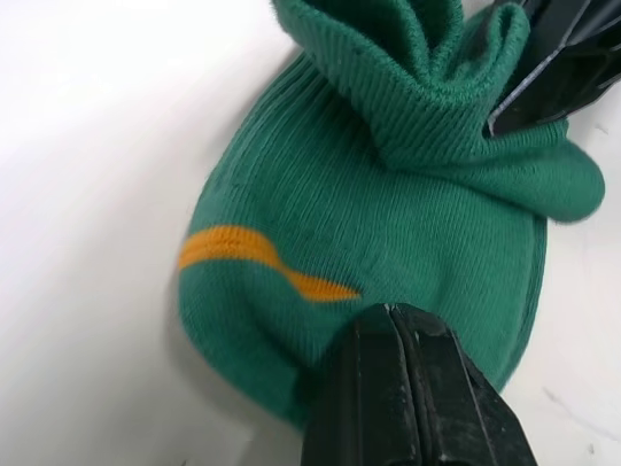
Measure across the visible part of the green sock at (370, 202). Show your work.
Real size ≈ 8.3 cm
Edge pixels: (228, 148), (542, 267)
Size in the image = √((542 - 228)² + (267 - 148)²) = 336 px
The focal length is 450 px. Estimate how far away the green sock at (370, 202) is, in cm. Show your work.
Distance = focal length × real size / size in the image = 450 × 8.3 / 336 = 11.1 cm
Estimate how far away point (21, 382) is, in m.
0.088
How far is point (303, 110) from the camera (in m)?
0.104
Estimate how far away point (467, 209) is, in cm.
11.1
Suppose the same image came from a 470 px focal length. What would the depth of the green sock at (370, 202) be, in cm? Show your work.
Distance = focal length × real size / size in the image = 470 × 8.3 / 336 = 11.6 cm
